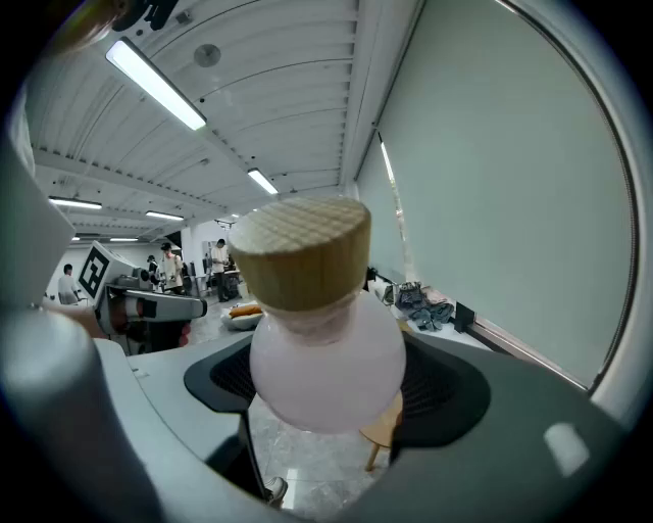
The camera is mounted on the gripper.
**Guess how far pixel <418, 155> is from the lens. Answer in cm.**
~100 centimetres

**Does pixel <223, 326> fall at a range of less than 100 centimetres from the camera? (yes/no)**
No

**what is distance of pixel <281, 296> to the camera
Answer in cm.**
~4 centimetres

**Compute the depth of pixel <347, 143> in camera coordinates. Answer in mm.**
~2213 millimetres

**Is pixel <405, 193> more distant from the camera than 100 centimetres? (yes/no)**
Yes

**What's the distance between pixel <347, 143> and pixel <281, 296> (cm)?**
~291 centimetres

